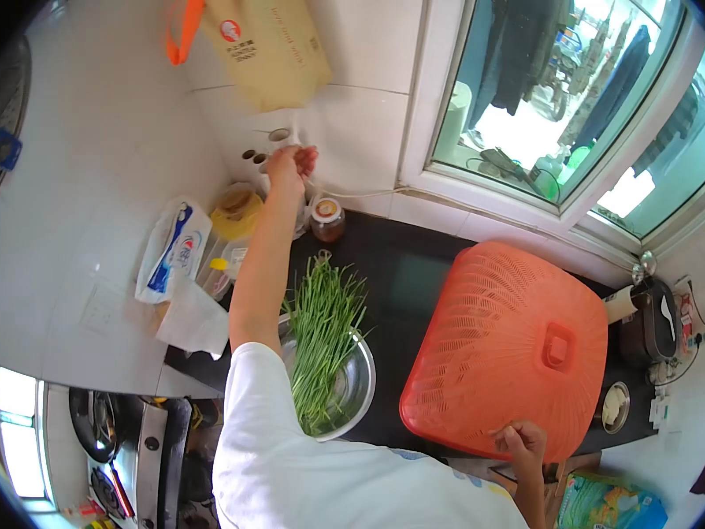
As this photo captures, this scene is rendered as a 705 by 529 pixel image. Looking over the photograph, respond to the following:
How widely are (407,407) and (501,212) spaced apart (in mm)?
515

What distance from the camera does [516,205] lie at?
571 mm

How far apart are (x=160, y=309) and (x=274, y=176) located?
409 mm

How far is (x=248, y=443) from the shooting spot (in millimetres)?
179

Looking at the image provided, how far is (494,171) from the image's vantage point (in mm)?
637

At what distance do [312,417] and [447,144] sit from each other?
71.2 centimetres

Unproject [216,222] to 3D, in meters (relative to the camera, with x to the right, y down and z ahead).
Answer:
(-0.369, -0.115, 0.664)

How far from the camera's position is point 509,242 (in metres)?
0.65

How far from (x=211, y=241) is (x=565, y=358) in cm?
85.3

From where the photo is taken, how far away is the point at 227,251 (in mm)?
602

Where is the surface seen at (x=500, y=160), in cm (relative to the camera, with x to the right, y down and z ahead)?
(44.2, -31.6, 68.3)

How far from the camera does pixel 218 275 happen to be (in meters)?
0.64

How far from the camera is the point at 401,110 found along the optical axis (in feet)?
1.43

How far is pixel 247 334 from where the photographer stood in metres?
0.32

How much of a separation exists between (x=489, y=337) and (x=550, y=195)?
1.722 ft

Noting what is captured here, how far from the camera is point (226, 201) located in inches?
26.69

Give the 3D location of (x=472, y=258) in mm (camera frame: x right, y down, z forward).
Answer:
(287, -14, 603)
